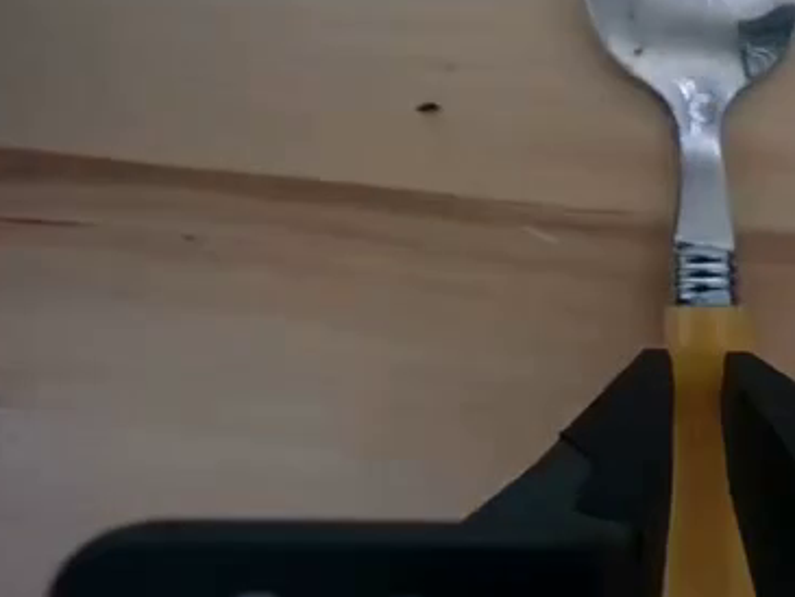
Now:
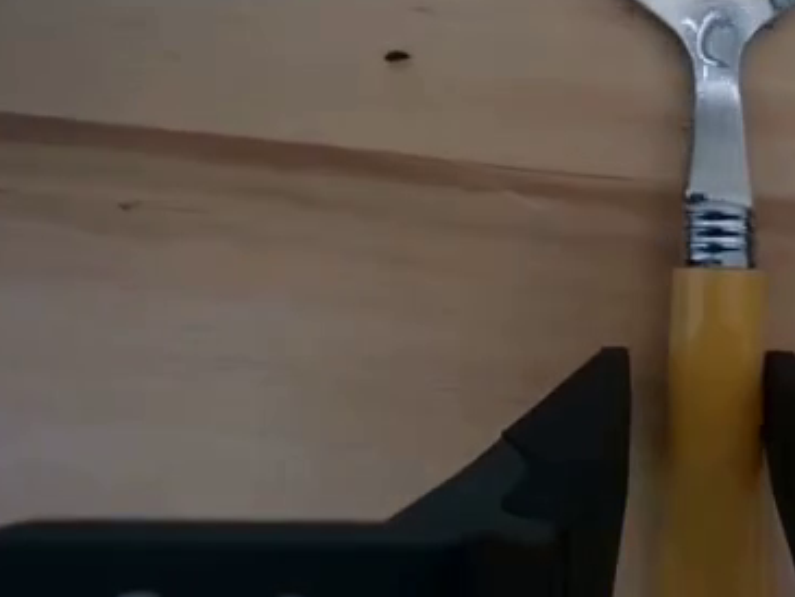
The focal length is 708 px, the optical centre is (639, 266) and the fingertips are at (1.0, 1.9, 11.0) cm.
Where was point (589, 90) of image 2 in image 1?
[591, 139]
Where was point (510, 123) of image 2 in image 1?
[526, 166]
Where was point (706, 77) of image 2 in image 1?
[691, 136]
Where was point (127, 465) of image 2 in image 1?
[207, 466]
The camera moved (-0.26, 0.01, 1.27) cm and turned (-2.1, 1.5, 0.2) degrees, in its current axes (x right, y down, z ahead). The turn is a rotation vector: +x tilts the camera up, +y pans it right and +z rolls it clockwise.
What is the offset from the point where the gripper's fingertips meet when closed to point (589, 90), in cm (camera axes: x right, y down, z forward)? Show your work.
In image 1: (591, 139)
Lens distortion: small
Without the rotation = (591, 139) rotated by (2.1, -1.5, -0.2) degrees = (571, 112)
Shift in y = 112 - 90 = 22 px
Pixels from centre = 112 - 266 = -154 px
Depth = (focal length · move down - pixels from centre · move ahead) / shift = (708 · 0.01 - (-154) · 1.27) / 22 = (7.08 - (-195.58)) / 22 = 202.66 / 22 = 9.2 cm
Right of the camera = (x - centre x) · depth / focal length = (589 - 639) · 9.2 / 708 = -0.6 cm
Down from the camera = (y - centre y) · depth / focal length = (90 - 266) · 9.2 / 708 = -2.3 cm
From the fingertips = (right, down, depth) - fingertips = (-0.6, -2.3, 9.2) - (1.0, 1.9, 11.0) = (-1.6, -4.2, -1.8) cm
If I closed now, would that point be between the fingertips? no
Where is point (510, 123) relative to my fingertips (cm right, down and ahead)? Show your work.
In image 1: (526, 166)
Lens distortion: small
Without the rotation = (526, 166) rotated by (2.1, -1.5, -0.2) degrees = (506, 139)
Shift in y = 139 - 123 = 16 px
Pixels from centre = 139 - 266 = -127 px
Depth = (focal length · move down - pixels from centre · move ahead) / shift = (708 · 0.01 - (-127) · 1.27) / 16 = (7.08 - (-161.29)) / 16 = 168.37 / 16 = 10.5 cm
Right of the camera = (x - centre x) · depth / focal length = (510 - 639) · 10.5 / 708 = -1.9 cm
Down from the camera = (y - centre y) · depth / focal length = (123 - 266) · 10.5 / 708 = -2.1 cm
From the fingertips = (right, down, depth) - fingertips = (-1.9, -2.1, 10.5) - (1.0, 1.9, 11.0) = (-2.9, -4.0, -0.5) cm
If I closed now, would that point be between the fingertips? no
